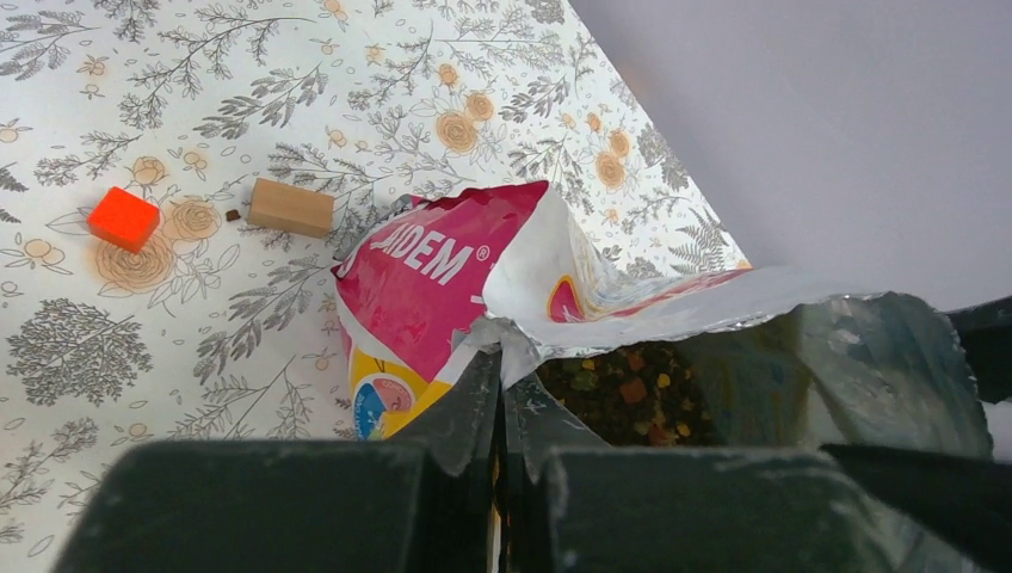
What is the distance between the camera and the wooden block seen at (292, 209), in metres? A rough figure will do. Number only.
0.34
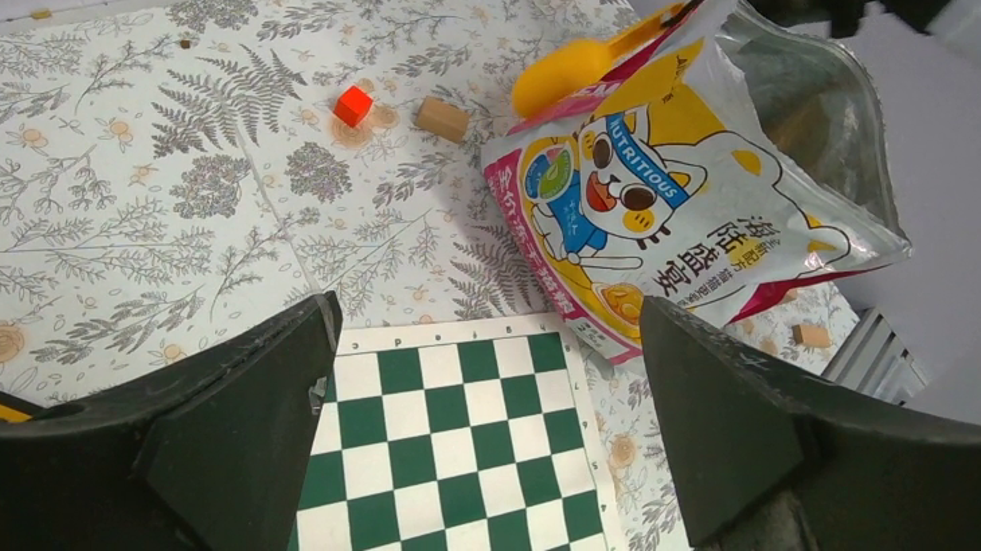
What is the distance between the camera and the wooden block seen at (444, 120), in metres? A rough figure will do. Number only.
0.59
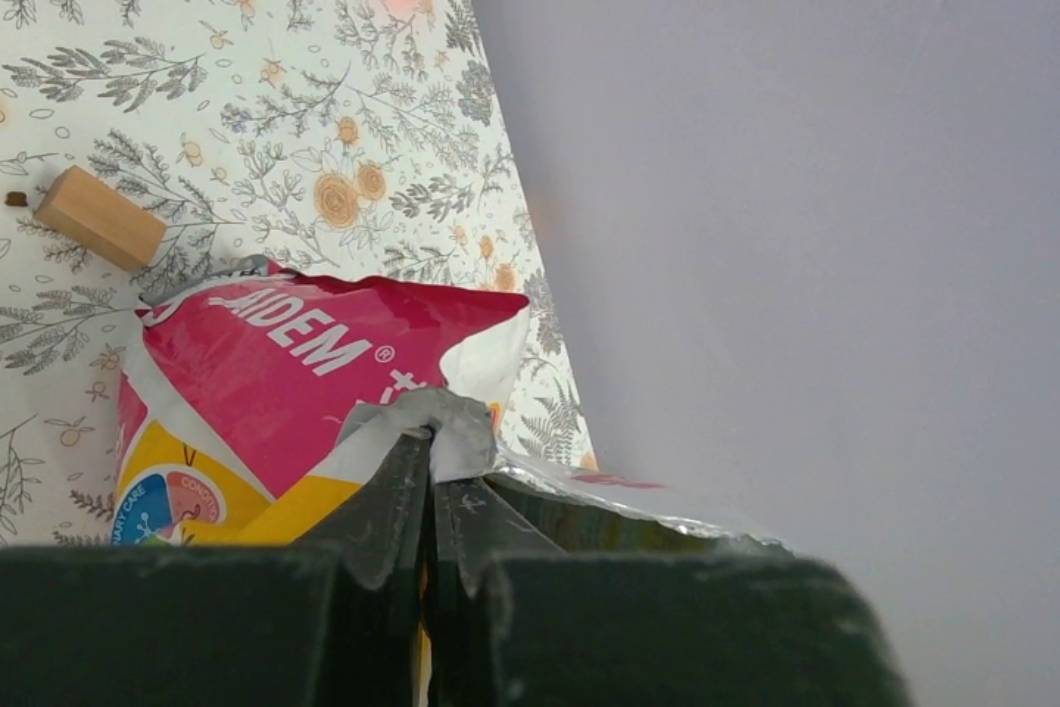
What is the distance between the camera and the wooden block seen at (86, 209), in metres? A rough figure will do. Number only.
0.30
